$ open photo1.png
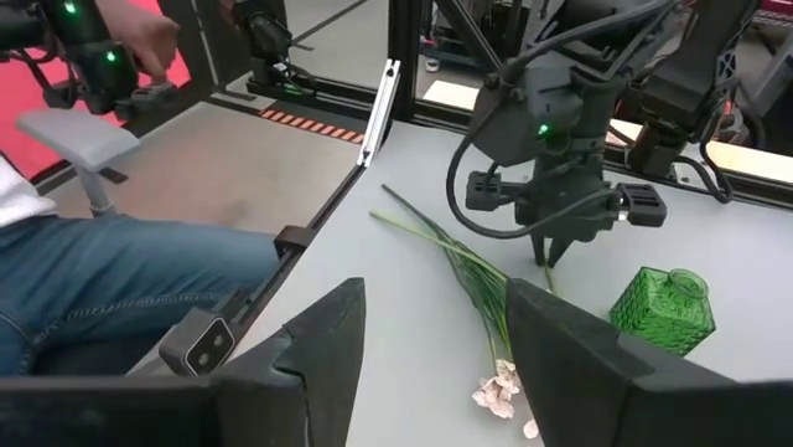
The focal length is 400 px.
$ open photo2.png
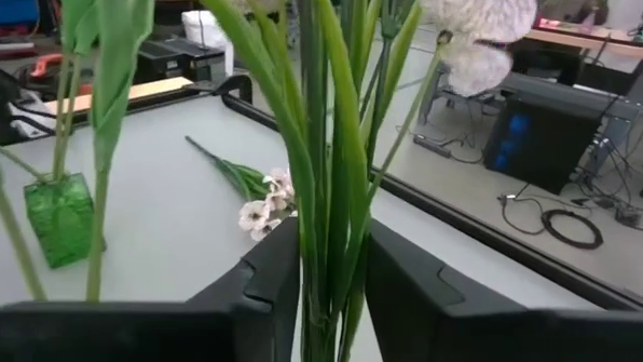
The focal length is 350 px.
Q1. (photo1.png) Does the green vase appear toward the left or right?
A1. Right.

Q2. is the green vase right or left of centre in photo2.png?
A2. Left.

